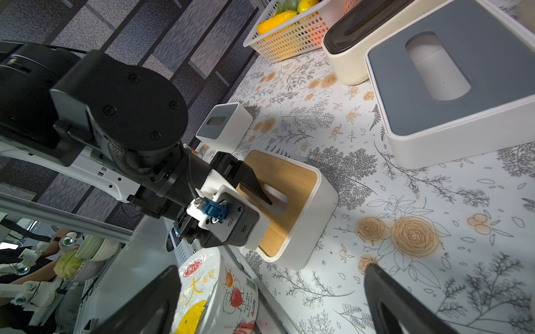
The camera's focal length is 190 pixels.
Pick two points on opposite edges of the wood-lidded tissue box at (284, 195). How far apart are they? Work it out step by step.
True size ≈ 12.6 cm
Edges: (263, 259), (297, 161)
Size in the image = √((297 - 263)² + (259 - 161)²) = 104 px
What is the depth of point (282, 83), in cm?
52.4
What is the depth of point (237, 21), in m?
0.761
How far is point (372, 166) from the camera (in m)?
0.255
